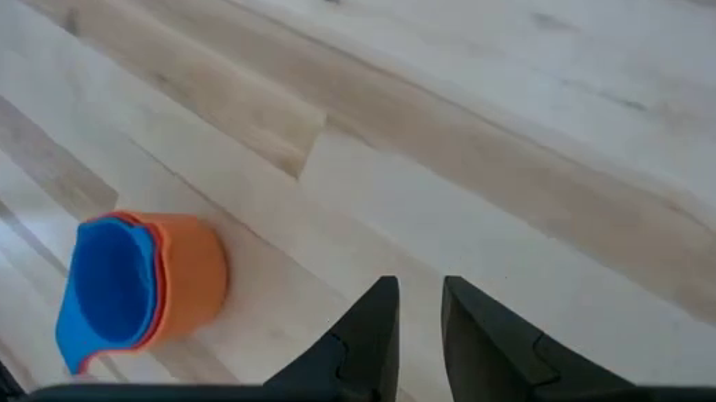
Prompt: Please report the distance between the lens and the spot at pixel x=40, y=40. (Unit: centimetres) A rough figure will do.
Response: 41

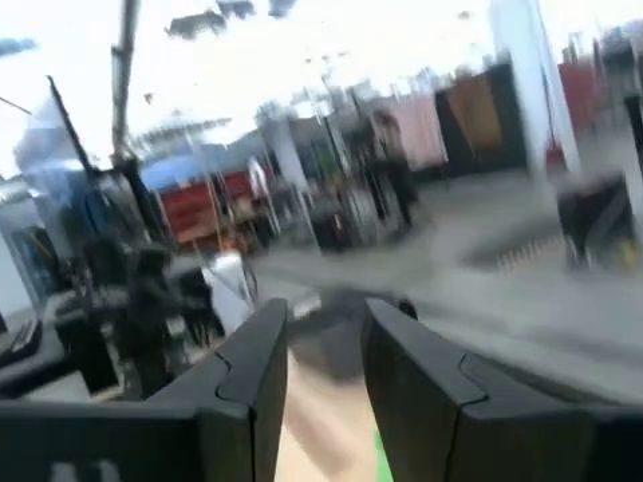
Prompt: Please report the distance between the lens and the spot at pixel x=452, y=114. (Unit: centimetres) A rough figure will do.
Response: 489

